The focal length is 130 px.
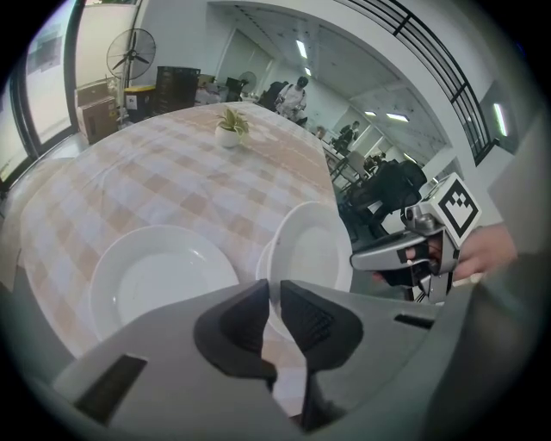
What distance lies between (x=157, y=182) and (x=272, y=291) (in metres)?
0.212

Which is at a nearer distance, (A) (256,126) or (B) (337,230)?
(B) (337,230)

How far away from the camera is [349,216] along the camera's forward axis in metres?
1.443

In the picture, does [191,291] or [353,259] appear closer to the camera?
[191,291]

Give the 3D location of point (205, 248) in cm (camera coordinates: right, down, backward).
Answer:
(-7.4, 3.6, -13.3)

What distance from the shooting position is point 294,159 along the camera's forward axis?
1.256ft

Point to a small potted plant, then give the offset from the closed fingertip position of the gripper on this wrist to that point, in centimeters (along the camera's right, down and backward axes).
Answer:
[230, 127], offset (-9.2, -23.4, -11.6)

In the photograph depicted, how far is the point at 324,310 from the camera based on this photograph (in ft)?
0.198

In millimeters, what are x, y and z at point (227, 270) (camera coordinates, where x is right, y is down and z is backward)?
(-47, 58, -128)

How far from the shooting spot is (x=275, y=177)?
0.281 metres

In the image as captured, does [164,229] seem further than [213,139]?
No

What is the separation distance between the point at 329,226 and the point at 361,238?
2.089m

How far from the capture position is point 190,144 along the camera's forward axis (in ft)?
0.746

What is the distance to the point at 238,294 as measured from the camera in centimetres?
7.5

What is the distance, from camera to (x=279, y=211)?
22.3cm

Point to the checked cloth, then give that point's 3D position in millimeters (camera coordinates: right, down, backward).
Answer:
(164, 171), at (-172, -71, -164)

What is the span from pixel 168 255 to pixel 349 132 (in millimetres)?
4782

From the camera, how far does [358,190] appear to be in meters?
1.284

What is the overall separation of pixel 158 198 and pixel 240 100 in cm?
464.4

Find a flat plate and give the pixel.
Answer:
[164,280]
